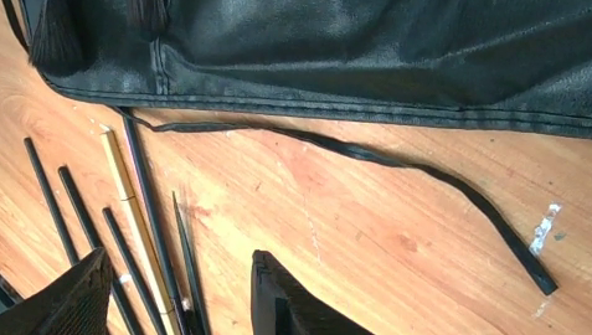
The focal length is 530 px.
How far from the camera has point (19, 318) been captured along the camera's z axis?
0.085 m

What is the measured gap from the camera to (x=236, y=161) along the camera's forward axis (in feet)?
0.836

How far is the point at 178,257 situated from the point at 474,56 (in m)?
0.192

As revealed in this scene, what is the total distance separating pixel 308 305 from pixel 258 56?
13.9cm

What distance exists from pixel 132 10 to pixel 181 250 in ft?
0.432

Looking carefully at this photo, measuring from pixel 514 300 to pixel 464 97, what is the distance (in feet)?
0.260

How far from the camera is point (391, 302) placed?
0.776 ft

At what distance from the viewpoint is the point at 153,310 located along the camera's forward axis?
322 mm

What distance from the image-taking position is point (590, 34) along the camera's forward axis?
6.51 inches

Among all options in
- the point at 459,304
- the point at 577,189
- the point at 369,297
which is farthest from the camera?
the point at 369,297

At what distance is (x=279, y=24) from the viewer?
21.2 cm

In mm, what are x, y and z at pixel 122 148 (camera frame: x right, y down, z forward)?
(-99, -11, 295)

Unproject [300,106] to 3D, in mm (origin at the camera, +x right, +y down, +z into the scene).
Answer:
(1, -25, 223)

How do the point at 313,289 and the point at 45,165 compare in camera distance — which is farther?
the point at 45,165

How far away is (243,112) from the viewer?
23.6 centimetres

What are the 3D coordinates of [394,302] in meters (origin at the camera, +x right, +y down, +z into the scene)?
(0.041, 0.058, 0.236)

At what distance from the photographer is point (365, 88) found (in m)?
0.204

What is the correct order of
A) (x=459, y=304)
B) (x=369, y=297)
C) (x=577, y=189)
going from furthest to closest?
1. (x=369, y=297)
2. (x=459, y=304)
3. (x=577, y=189)

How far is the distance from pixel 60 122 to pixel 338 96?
0.192 metres

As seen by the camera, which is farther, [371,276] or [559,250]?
[371,276]

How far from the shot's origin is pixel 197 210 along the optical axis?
0.278 m

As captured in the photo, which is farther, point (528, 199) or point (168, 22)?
point (168, 22)

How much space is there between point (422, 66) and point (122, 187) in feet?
0.610
